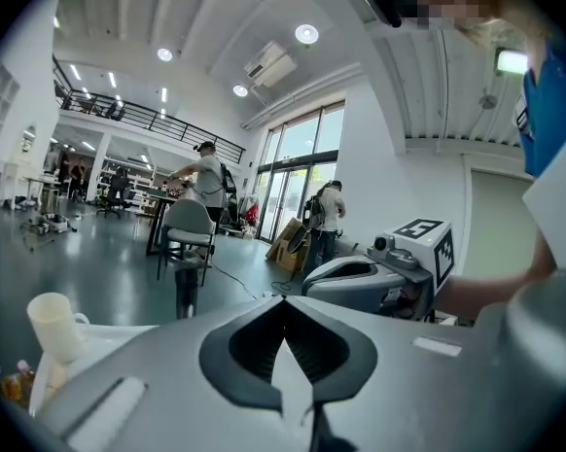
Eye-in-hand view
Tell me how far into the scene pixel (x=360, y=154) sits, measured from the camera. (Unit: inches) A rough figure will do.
98 inches
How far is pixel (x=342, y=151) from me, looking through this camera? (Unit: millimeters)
2779 millimeters
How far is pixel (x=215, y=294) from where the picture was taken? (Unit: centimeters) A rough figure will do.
122 centimeters
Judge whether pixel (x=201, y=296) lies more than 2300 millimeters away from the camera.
No
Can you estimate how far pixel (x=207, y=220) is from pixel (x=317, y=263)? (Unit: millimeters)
1506 millimeters
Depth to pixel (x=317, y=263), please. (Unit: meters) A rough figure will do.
1.99 meters
